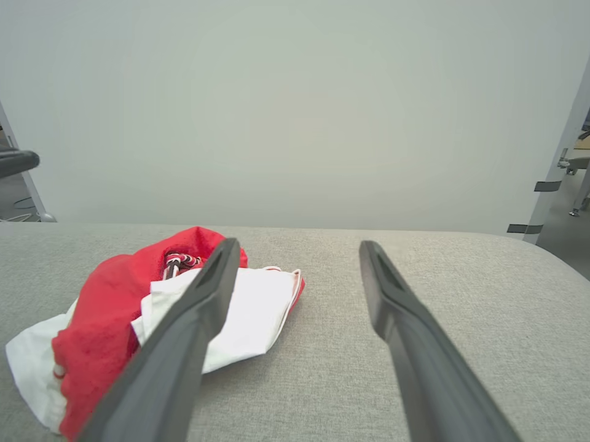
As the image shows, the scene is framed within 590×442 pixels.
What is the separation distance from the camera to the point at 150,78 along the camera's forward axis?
0.58m

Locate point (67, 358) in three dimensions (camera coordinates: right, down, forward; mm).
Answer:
(-129, 78, 164)

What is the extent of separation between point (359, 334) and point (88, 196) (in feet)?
2.53

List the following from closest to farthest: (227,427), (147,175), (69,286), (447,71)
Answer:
1. (227,427)
2. (69,286)
3. (447,71)
4. (147,175)

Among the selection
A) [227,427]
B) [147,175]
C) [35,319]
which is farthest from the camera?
[147,175]

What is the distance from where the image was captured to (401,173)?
598 mm

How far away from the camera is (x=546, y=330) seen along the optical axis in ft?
0.92

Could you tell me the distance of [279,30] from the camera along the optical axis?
0.51 metres

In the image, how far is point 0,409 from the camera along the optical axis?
8.00 inches

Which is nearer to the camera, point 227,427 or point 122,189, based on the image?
point 227,427

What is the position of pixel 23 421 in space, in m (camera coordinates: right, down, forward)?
(-0.191, 0.141, 0.197)

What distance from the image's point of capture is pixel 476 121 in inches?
21.04

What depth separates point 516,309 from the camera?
0.995 ft

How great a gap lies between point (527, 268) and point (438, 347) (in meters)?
0.40

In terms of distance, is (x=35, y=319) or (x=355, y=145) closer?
(x=35, y=319)

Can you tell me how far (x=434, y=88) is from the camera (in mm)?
520

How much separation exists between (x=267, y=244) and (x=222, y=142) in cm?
30.7

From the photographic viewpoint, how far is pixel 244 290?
23.5 centimetres

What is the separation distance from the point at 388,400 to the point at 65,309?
309 mm

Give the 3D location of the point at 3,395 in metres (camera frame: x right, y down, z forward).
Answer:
(-0.221, 0.133, 0.212)

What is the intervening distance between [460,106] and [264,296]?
1.639 ft

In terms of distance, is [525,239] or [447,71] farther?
[525,239]

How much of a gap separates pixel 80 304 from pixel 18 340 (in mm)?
94
